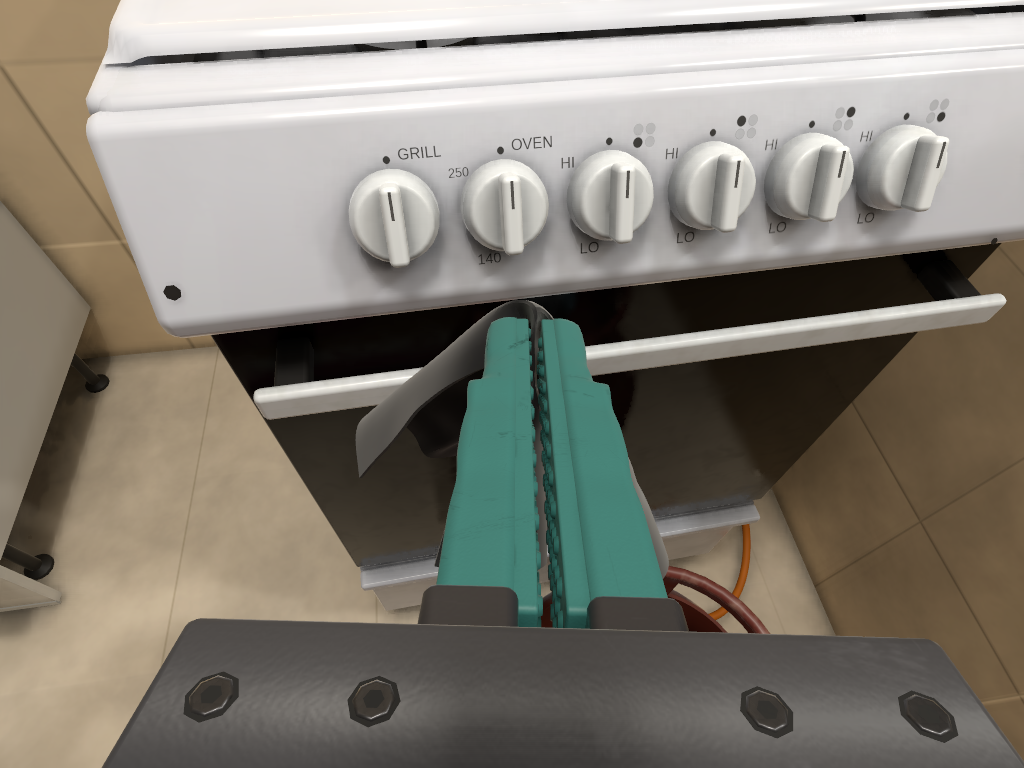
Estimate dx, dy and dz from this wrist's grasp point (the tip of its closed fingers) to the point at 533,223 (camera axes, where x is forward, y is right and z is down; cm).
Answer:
(10.8, 0.4, -6.6)

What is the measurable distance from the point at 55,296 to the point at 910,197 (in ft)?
4.05

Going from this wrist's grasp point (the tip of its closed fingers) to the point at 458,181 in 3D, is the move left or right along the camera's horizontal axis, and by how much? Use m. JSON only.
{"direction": "left", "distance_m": 0.032}

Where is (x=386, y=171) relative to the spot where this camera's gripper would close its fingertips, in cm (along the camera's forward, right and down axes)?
(9.6, -6.4, -8.6)

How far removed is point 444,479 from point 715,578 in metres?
0.65

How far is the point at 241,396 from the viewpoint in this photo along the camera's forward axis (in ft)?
3.87

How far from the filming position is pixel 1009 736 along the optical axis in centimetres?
64.8

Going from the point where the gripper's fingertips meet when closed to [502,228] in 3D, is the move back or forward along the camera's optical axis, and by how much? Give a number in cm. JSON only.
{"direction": "forward", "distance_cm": 10.1}

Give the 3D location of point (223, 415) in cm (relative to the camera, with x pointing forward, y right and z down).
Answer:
(115.3, -57.7, 6.3)

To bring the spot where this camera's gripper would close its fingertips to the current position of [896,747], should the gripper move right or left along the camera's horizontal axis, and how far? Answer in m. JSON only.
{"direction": "right", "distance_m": 0.028}

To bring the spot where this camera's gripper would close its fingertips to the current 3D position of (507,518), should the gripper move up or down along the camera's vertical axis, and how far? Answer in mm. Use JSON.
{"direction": "down", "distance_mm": 32}

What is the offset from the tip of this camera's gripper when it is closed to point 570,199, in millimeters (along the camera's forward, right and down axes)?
(116, 23, -80)

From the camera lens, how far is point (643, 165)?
27.9 cm

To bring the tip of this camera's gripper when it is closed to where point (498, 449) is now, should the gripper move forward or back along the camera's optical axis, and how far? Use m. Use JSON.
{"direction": "back", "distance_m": 0.062}

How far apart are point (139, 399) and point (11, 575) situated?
407mm

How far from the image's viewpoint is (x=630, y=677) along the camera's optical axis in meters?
0.06

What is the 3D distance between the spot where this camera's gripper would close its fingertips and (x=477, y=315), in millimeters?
209

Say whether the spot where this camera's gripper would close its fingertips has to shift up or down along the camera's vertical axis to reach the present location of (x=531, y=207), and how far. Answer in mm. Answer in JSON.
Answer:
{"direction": "up", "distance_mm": 72}

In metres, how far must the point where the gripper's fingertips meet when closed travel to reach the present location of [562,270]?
0.15

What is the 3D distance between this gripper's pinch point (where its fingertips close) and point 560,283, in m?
0.15
